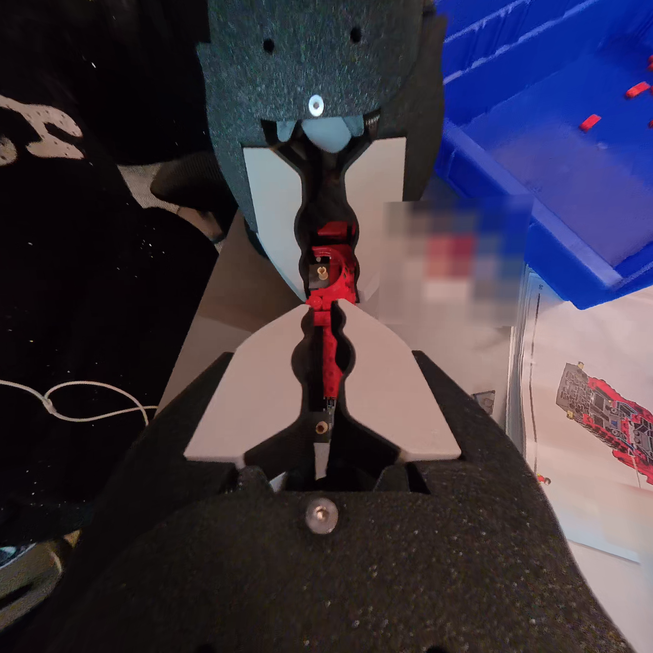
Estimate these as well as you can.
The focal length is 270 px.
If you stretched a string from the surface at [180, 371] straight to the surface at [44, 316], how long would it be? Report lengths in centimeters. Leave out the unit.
9.3
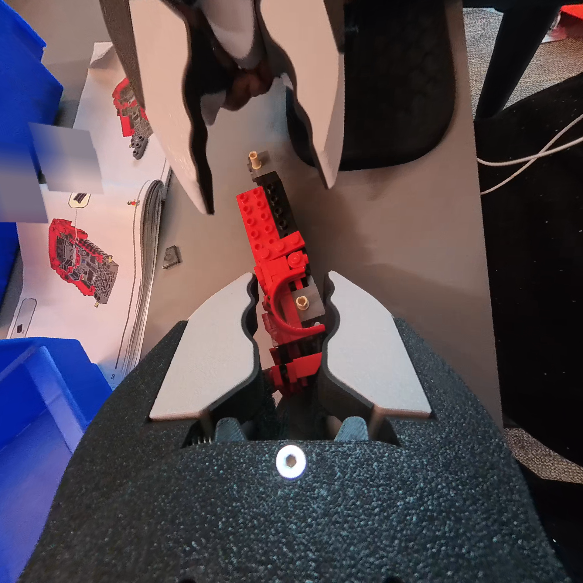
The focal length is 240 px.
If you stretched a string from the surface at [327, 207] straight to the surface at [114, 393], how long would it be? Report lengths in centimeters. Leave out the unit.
17.4
